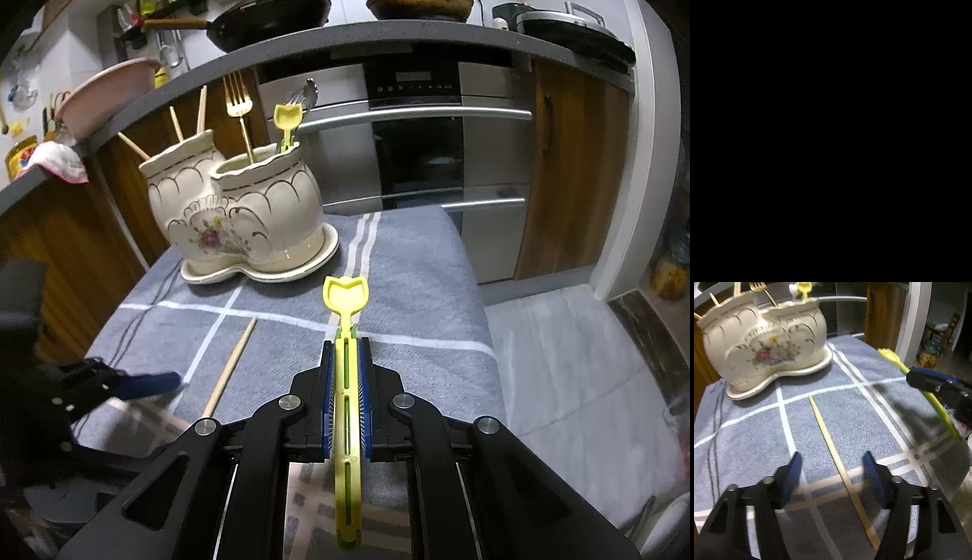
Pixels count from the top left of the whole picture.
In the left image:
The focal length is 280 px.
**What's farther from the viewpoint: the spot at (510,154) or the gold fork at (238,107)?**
the spot at (510,154)

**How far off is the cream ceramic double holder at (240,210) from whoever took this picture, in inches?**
7.6 in

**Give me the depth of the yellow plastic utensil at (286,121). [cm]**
20.5 cm

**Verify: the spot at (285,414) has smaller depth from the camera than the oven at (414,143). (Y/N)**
Y

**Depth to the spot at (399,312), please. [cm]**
20.6 cm

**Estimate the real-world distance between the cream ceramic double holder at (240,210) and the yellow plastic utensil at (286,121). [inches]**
3.5 in

